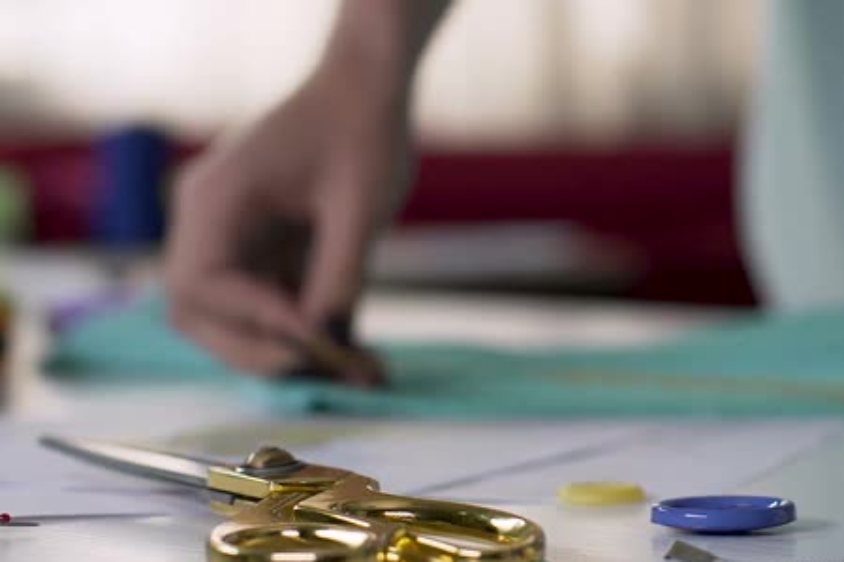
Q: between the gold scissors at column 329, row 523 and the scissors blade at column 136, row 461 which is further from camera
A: the scissors blade
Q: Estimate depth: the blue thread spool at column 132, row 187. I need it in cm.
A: 162.9 cm
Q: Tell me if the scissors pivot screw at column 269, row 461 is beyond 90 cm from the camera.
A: no
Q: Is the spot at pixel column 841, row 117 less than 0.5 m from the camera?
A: no
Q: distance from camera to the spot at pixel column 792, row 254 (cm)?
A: 103.3 cm
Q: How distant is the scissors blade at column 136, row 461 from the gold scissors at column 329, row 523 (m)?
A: 0.089 m
